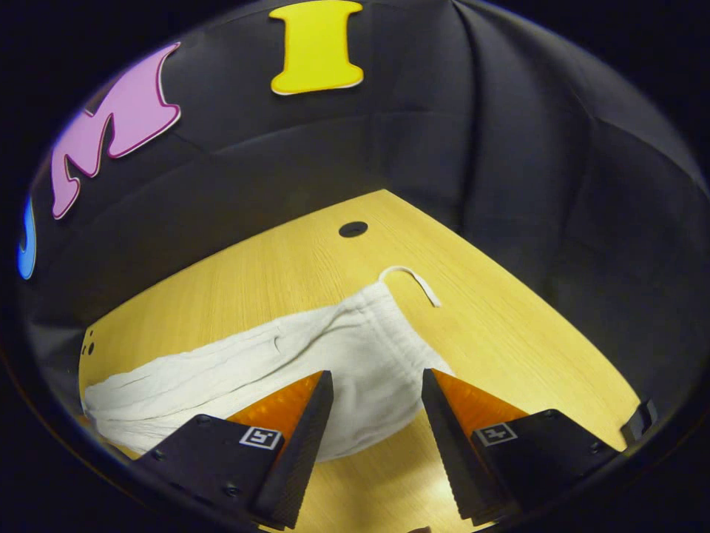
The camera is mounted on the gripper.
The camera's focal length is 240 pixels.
**Estimate how far from the lens the surface at (519,284) is. Give it in centimetres. A rough figure will do. Write numbers in words.**
Twenty-five centimetres.

**Estimate the true distance between the surface at (519,284) and the surface at (413,183). Give it in centimetres. A rough figure will do. Write numbers in words.**
Forty centimetres.

**How much extra distance from the camera does the surface at (511,189) have compared with the surface at (527,329) in centimetres? A rough figure will do. Write numbers in words.**
Twenty-five centimetres.

**How far is the surface at (413,183) from me, looking through this camera in centimetres? A rough figure will do. Write numbers in words.**
Fifty-four centimetres.

**Depth to the surface at (433,163), please. Give it in centimetres. A rough figure will do. Write numbers in words.**
Fifty centimetres.

**At what distance from the camera does the surface at (241,306) appear in centimetres? A rough figure will do. Write numbers in words.**
Thirty-two centimetres.

